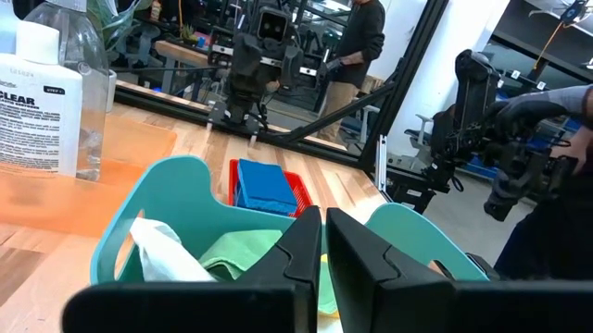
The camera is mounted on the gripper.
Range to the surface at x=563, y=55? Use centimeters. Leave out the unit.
415.4
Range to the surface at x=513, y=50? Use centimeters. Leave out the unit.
420.9
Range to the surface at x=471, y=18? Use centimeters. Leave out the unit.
347.9
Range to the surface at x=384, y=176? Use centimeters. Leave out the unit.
74.5
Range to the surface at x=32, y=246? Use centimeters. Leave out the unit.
27.5
